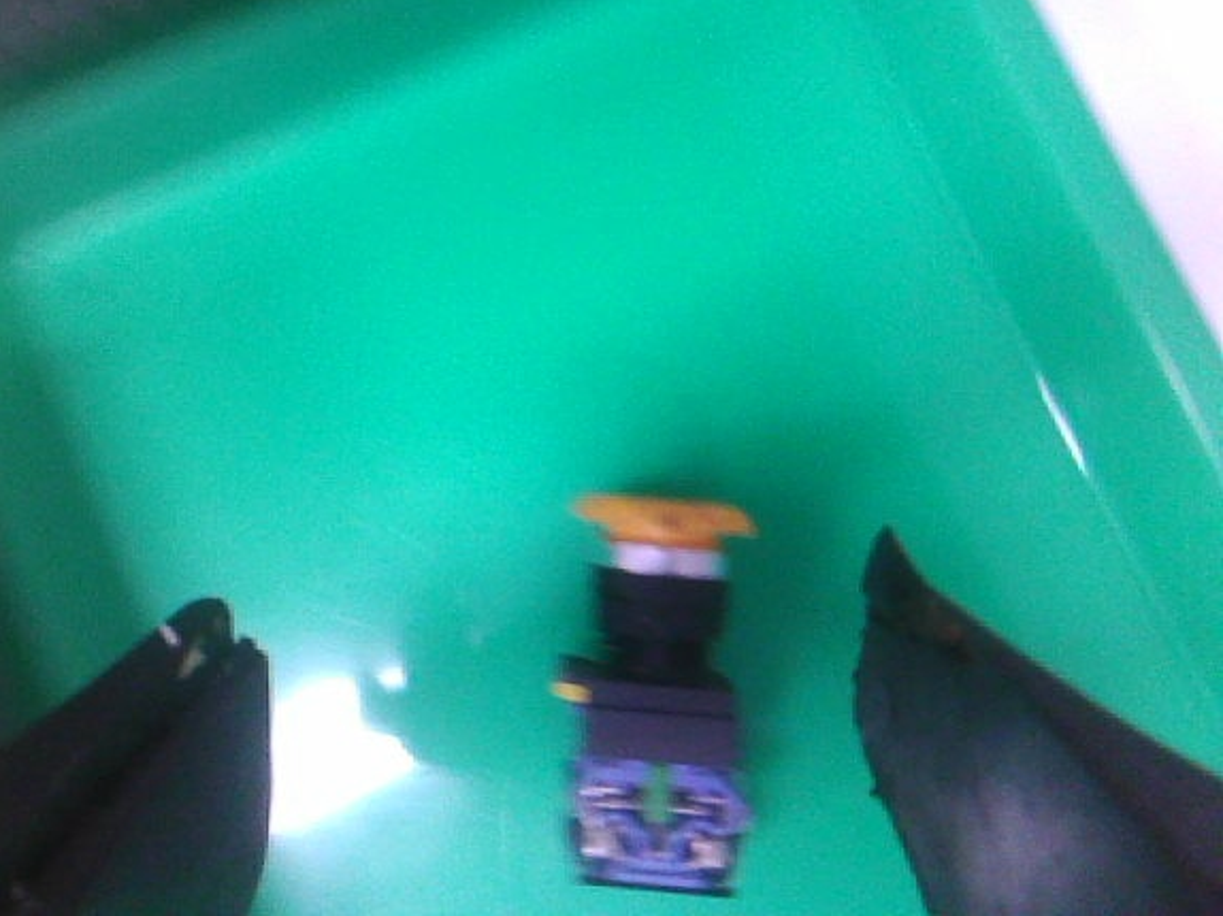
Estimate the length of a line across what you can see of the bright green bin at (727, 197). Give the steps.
True span ≈ 23.8 cm
Edge pixels: (28, 692), (1141, 211)
Apparent span = √((1141 − 28)² + (692 − 211)²) = 1212 px
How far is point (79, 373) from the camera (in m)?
0.250
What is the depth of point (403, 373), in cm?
25.6
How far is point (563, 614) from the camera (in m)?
0.245
